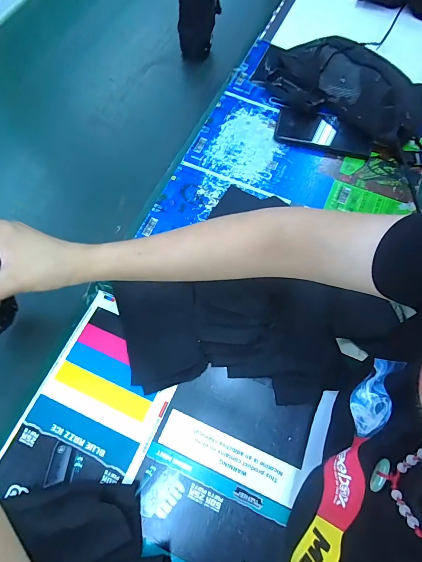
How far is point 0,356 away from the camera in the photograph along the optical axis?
0.480 m

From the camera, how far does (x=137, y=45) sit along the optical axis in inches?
25.47

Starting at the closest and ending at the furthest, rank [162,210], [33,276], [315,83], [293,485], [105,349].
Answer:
1. [33,276]
2. [293,485]
3. [105,349]
4. [162,210]
5. [315,83]

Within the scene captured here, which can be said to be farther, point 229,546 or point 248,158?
point 248,158

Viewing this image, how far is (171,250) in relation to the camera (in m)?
0.347

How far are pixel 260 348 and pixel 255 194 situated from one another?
25.2 centimetres

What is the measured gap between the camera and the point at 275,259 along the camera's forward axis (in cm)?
34.7

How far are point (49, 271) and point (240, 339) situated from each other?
0.229 m

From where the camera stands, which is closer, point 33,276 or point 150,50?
point 33,276

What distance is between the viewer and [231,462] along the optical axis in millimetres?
376

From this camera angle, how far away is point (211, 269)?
36.9 centimetres

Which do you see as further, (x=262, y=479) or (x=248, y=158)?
(x=248, y=158)

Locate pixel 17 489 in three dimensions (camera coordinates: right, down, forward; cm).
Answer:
(-21.7, 23.6, 36.2)

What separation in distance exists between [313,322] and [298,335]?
0.025m

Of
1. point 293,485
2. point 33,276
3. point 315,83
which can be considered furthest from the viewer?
point 315,83

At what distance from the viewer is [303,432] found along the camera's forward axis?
384 mm

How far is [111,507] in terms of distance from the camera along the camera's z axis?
34.7 centimetres

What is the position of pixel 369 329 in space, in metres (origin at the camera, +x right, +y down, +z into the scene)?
(0.204, 0.064, 0.421)

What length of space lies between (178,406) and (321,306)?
221 mm

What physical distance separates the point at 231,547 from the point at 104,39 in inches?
35.95

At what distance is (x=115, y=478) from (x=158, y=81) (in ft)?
2.099

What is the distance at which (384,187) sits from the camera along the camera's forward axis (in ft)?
1.733

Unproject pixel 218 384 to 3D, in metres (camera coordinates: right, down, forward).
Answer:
(0.009, 0.132, 0.413)
